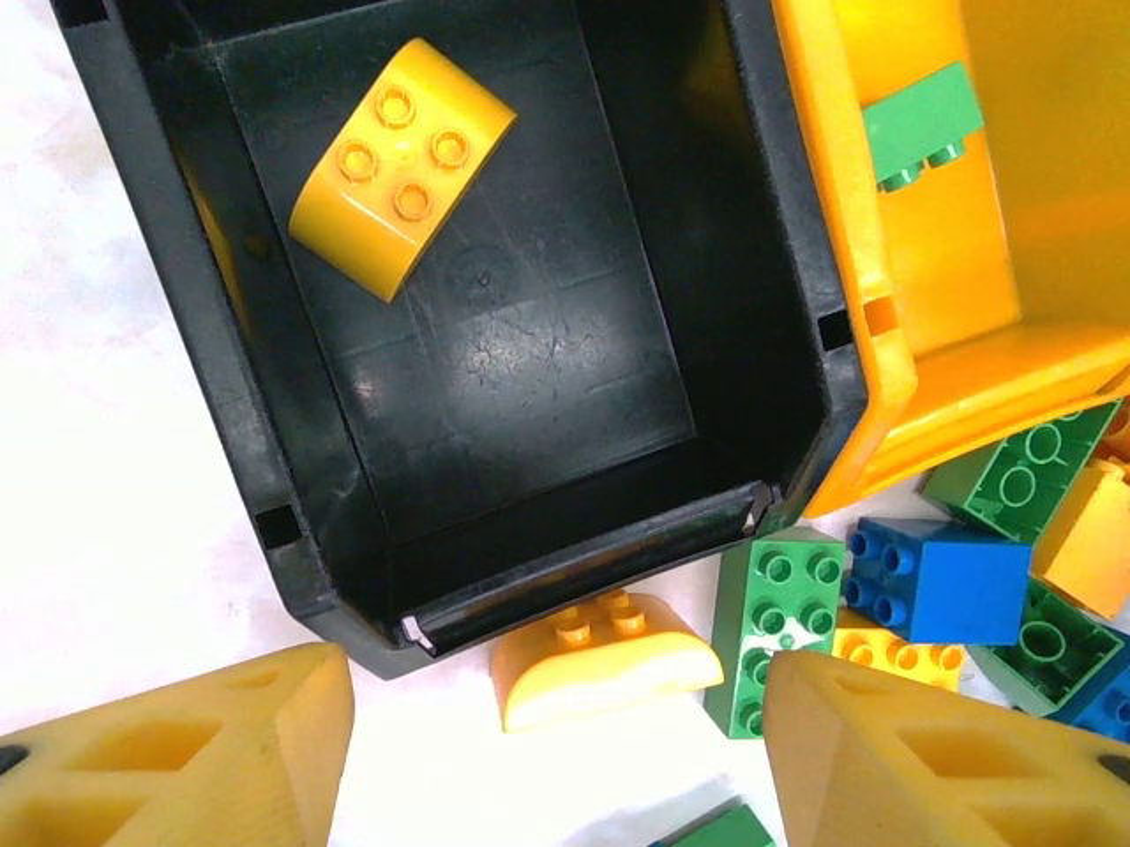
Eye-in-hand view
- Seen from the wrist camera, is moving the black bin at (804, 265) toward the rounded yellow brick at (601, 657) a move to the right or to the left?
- left
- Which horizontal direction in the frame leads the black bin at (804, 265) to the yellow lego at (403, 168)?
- left
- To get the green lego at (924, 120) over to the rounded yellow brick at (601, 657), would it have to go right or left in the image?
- left
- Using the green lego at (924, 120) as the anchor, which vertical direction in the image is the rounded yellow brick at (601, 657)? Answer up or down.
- down
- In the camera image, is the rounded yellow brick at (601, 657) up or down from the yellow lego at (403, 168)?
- down
